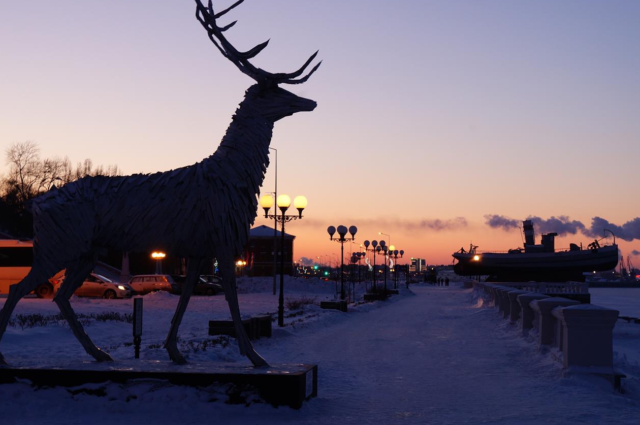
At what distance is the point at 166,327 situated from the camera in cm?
1994

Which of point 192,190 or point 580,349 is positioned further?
point 580,349

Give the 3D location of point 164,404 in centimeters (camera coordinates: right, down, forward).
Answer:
(-178, 220, 794)

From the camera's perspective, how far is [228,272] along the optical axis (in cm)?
879

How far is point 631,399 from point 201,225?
19.9 ft

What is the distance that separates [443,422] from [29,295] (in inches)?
1315

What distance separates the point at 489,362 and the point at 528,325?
4.97 meters

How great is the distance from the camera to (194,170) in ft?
29.4

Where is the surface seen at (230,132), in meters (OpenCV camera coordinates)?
(-1.20, -1.08, 9.24)

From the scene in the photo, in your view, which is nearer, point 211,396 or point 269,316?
point 211,396

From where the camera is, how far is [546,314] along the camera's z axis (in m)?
13.6

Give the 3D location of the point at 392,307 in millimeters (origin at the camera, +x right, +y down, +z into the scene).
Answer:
(3767, 4980, 36526)

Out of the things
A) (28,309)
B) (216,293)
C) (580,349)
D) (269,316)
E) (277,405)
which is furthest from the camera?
(216,293)

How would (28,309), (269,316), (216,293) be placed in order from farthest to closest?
(216,293)
(28,309)
(269,316)

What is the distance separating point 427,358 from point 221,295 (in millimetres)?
28757

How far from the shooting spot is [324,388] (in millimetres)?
10091

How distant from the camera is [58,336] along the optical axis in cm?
1595

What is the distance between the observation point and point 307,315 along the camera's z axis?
26.1 m

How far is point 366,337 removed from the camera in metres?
18.8

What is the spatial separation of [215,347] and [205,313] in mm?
12420

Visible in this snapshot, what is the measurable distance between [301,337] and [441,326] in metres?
5.80

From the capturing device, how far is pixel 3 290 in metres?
34.8

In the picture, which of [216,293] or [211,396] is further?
[216,293]
